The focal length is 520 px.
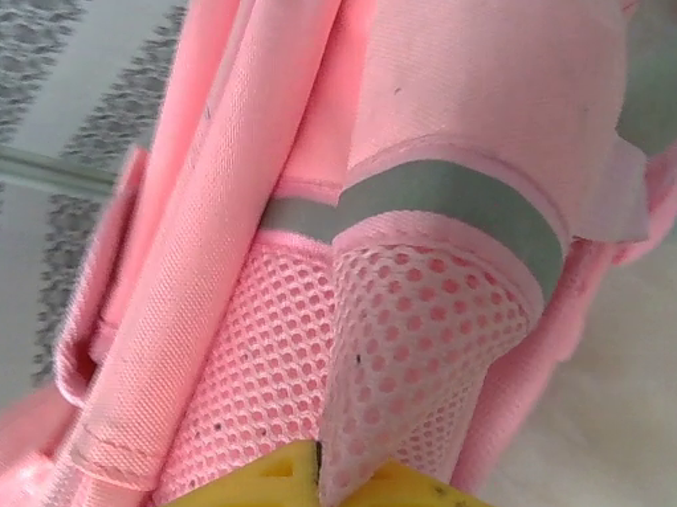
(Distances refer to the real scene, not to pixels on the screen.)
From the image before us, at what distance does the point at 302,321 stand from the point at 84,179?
79.2 centimetres

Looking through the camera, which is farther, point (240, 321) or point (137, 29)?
point (137, 29)

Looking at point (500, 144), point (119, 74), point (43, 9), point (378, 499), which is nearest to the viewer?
point (378, 499)

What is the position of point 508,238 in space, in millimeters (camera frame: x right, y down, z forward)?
(28, -2, 87)

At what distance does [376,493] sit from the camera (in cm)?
7.1

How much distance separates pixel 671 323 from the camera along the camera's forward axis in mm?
244

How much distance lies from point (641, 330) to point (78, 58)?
575 millimetres

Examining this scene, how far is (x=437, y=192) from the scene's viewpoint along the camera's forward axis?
8.8 centimetres

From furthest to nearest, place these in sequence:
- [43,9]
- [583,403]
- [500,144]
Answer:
[43,9] > [583,403] > [500,144]

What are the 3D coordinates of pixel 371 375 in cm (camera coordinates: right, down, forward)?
(0.5, 1.8, 7.7)

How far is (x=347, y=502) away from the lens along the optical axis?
0.068 metres

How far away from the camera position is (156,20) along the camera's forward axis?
0.506 m

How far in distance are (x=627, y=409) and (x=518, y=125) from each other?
0.215m

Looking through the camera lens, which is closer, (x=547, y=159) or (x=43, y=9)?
(x=547, y=159)

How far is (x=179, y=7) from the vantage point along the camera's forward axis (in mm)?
491

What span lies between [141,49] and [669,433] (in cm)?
55.9

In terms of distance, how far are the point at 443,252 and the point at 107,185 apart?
83.0 centimetres

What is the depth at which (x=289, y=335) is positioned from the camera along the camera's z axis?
0.363 ft

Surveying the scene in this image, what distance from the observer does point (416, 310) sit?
0.080 m

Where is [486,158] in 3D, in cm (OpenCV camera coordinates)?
(2.6, -1.6, 9.2)

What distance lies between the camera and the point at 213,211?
11.4 centimetres

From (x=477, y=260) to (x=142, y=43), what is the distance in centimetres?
54.9
